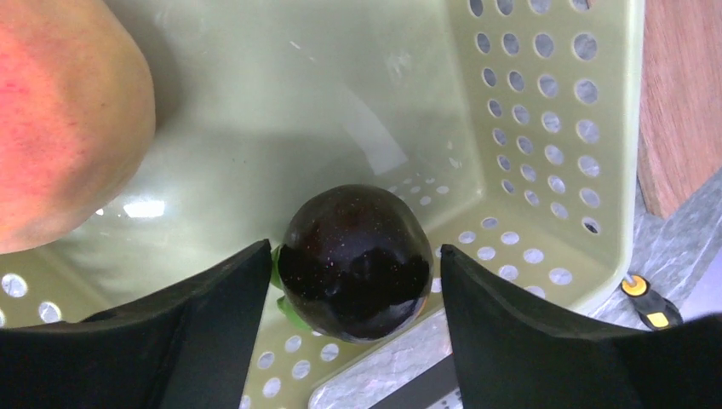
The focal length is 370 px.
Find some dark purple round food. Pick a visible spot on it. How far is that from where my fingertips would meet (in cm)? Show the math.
Where the fingertips would meet: at (353, 249), depth ≈ 14.9 cm
Dark purple round food: at (354, 259), depth ≈ 12.8 cm
Ahead = object depth - fingertip depth = 12.8 - 14.9 = -2.1 cm
Right of the fingertips ≈ 0.1 cm
Down from the fingertips ≈ 0.1 cm
Distance = √(ahead² + right² + down²) = √((-2.1)² + 0.1² + 0.1²) = 2.1 cm
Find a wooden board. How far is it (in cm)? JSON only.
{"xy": [680, 127], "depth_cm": 24.5}
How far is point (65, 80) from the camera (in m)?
0.075
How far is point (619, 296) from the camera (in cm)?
33.5
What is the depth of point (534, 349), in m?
0.061
